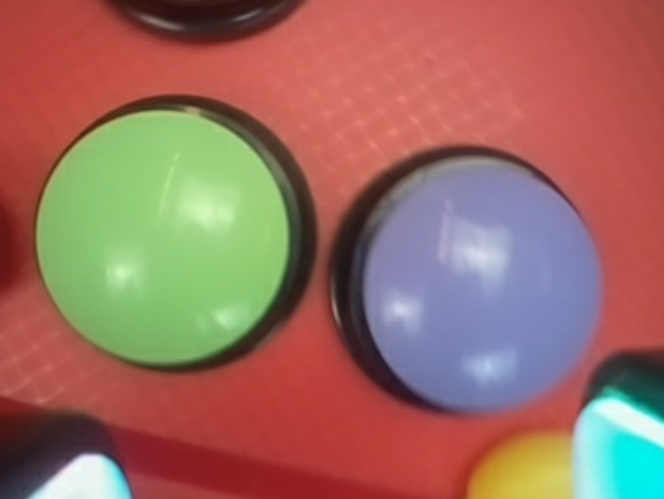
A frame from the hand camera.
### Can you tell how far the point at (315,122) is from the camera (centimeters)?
Its depth is about 20.0 cm.

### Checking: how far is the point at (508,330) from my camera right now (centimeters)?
17.1 cm or so.

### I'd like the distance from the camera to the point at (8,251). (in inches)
Approximately 7.4 in.

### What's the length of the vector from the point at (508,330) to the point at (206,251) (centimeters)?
approx 8.7 cm

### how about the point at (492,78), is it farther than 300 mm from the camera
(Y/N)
N.

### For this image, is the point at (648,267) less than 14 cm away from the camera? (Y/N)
N.

